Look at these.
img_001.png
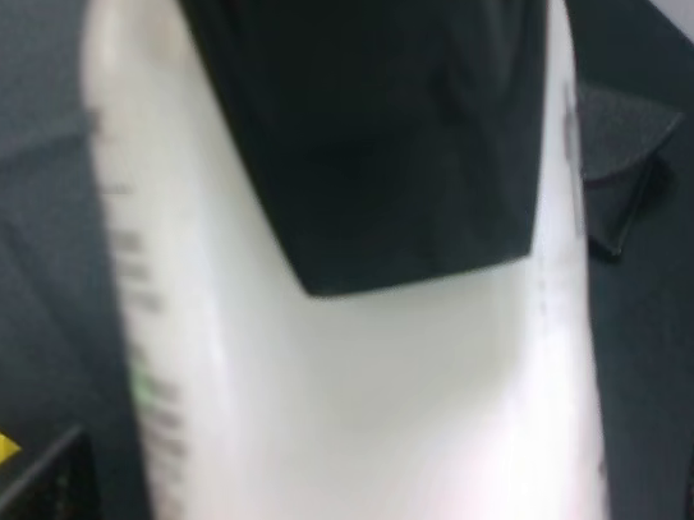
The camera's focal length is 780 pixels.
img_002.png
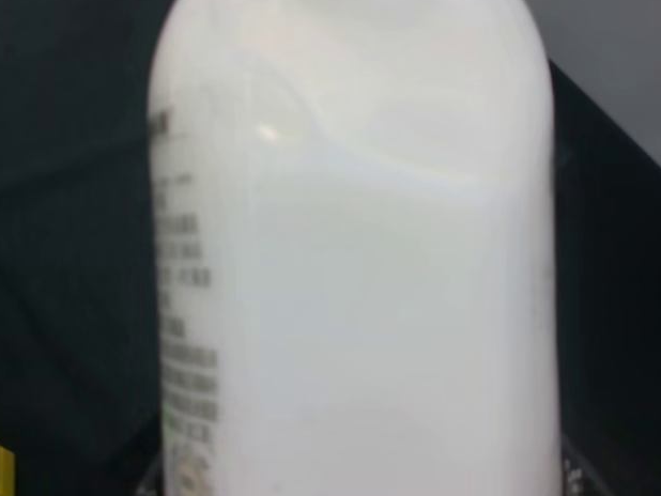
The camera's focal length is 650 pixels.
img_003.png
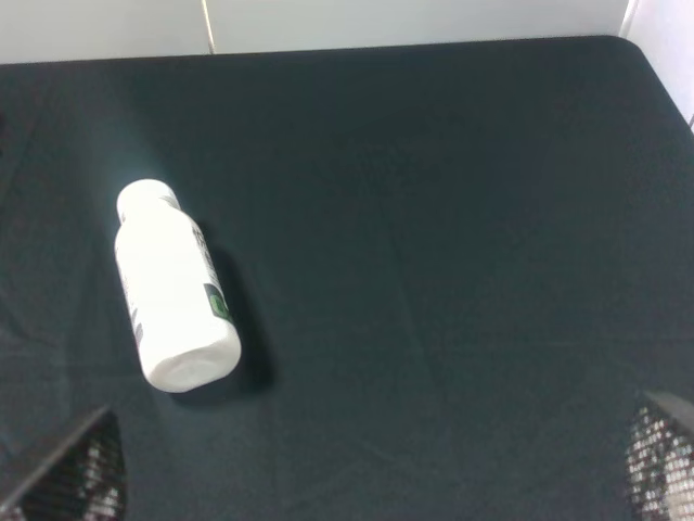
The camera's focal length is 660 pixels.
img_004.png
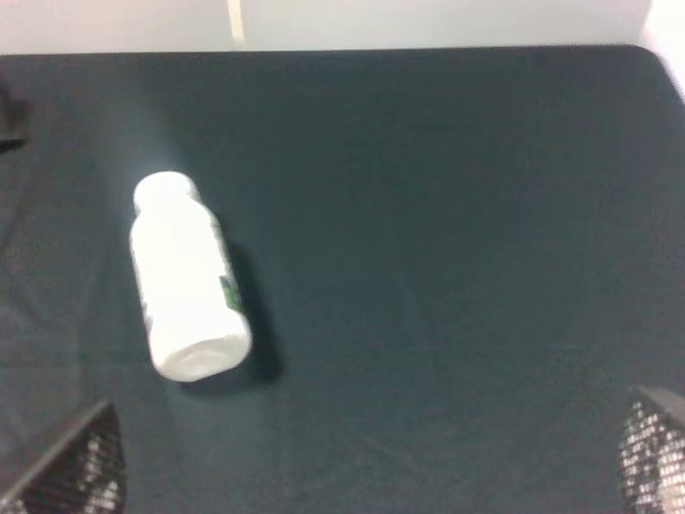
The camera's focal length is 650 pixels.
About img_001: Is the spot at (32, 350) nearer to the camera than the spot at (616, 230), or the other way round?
spot at (32, 350)
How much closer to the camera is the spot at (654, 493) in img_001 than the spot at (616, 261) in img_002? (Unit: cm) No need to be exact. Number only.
7
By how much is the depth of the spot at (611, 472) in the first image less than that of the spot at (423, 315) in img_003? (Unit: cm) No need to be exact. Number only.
13
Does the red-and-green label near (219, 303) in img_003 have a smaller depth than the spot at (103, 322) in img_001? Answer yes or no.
No
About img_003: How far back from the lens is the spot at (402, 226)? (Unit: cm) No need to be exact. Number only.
50
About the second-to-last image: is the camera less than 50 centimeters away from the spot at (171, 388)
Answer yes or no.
Yes
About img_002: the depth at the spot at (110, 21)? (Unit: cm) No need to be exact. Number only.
39
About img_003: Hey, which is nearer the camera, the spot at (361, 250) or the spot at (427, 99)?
spot at (361, 250)
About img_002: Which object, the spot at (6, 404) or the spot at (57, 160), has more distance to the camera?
spot at (57, 160)
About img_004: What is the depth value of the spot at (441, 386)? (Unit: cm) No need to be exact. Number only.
41
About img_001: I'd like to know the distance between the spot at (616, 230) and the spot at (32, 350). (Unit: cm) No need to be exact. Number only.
26
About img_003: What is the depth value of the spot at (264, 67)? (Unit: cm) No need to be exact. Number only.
64
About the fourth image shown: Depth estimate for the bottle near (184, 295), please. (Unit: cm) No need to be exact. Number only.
40
